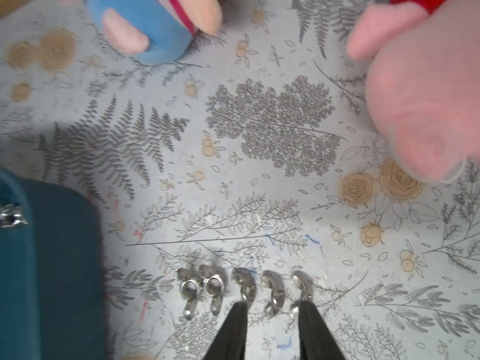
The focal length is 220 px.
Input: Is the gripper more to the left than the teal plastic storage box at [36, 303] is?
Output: nope
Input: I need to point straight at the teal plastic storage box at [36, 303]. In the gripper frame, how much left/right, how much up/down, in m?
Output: 0.152 m left and 0.033 m down
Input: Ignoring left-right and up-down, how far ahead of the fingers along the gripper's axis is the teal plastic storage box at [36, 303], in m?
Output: 0.029 m
